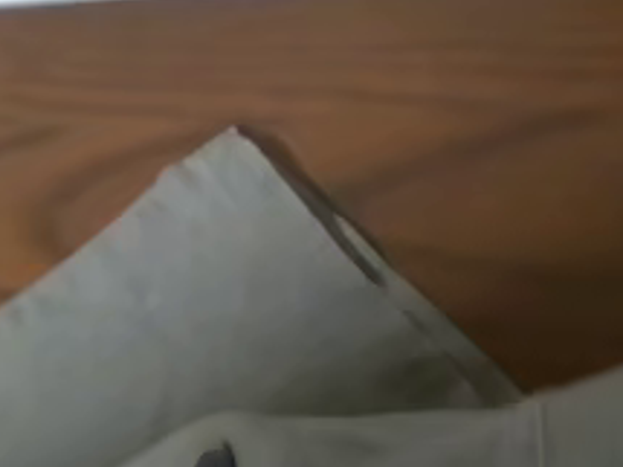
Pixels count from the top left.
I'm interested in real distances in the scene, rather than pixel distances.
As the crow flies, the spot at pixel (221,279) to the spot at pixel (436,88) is 0.106 meters.
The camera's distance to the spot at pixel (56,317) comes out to 0.340 meters.
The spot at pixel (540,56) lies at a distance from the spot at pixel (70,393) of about 0.207 meters.
